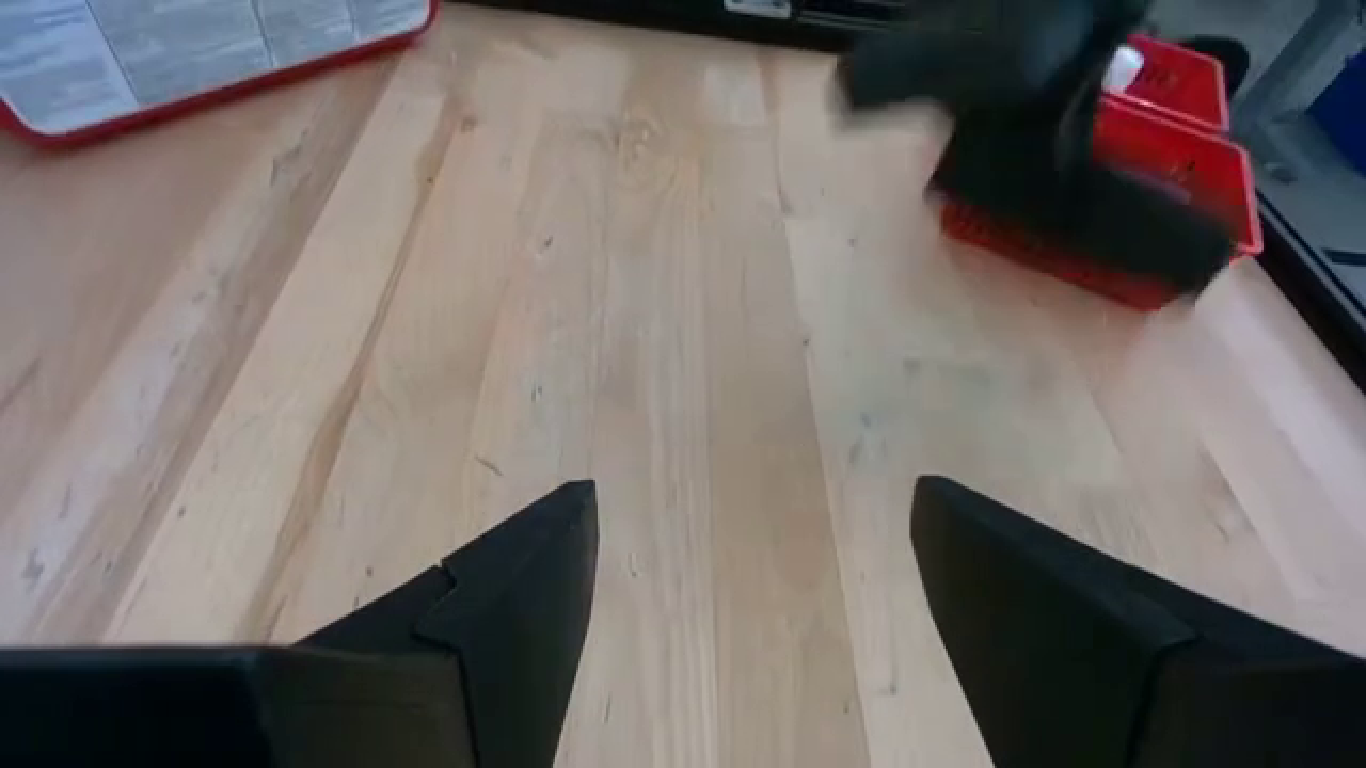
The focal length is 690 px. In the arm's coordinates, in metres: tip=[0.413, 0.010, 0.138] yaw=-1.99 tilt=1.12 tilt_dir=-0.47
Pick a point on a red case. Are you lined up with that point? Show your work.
Red case: pixel (50, 139)
Spot straight below the gripper: (670, 758)
Error right in the image ~ -0.305 m
Error up in the image ~ 0.246 m
Image right, in the arm's axes = (cos(yaw), sin(yaw)) = (cos(-1.99), sin(-1.99)) = (-0.407, -0.913)
Image up, in the arm's axes = (-sin(yaw), cos(yaw)) = (0.913, -0.407)
Move = error right * image right + error up * image up = -0.305 * (-0.407, -0.913) + 0.246 * (0.913, -0.407) = (0.349, 0.178) m
Goal = tip + move = (0.413, 0.010) + (0.349, 0.178) = (0.762, 0.188) m
Distance to move = sqrt(0.349**2 + 0.178**2) = 0.392 m
Lined up (within 0.02 m)? 0.392 >= 0.02, so no
